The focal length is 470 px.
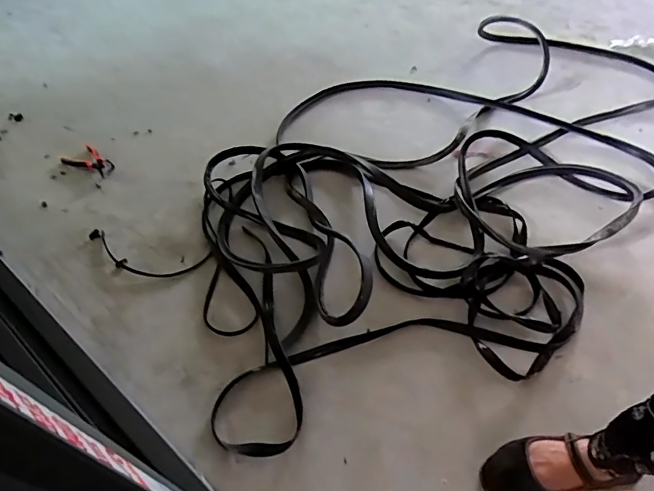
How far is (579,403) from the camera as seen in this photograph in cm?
85.9

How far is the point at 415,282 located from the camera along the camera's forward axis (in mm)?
1048

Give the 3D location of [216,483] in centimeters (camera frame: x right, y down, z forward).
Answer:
(-17.8, 38.3, 76.4)

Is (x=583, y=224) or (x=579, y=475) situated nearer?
(x=579, y=475)

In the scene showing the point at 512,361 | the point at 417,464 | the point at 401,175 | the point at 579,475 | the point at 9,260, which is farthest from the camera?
the point at 401,175

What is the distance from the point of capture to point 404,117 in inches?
61.80

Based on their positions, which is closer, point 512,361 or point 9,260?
point 512,361

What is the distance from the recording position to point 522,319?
39.04 inches

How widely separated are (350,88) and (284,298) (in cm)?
90.0

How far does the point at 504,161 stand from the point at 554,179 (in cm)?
14.3

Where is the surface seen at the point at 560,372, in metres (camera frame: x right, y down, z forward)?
(0.447, 0.243, 0.908)

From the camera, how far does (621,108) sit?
1.589m

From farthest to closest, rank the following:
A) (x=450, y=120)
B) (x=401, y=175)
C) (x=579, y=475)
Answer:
1. (x=450, y=120)
2. (x=401, y=175)
3. (x=579, y=475)

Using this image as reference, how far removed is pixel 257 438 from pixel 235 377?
0.129 m

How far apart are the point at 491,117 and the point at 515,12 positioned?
1054 mm

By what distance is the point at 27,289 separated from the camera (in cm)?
99.9

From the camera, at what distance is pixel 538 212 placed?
126.7cm

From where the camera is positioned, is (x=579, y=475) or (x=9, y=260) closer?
(x=579, y=475)

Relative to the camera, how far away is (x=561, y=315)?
0.997 m

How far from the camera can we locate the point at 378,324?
3.219ft

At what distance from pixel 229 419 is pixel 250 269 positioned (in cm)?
33.3

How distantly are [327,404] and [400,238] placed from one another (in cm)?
45.9

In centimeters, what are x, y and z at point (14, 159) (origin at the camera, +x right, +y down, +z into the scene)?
(-89.6, -24.6, 136.1)
